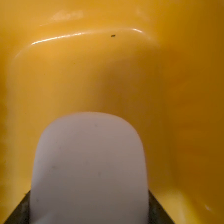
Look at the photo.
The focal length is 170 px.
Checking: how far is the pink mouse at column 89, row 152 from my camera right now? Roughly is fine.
Approximately 8 cm
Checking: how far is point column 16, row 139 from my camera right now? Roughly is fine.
Approximately 13 cm
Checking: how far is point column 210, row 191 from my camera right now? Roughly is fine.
Approximately 11 cm
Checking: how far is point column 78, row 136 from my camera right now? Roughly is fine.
Approximately 8 cm
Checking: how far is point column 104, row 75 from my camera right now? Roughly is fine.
Approximately 14 cm
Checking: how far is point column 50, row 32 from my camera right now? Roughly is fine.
Approximately 13 cm
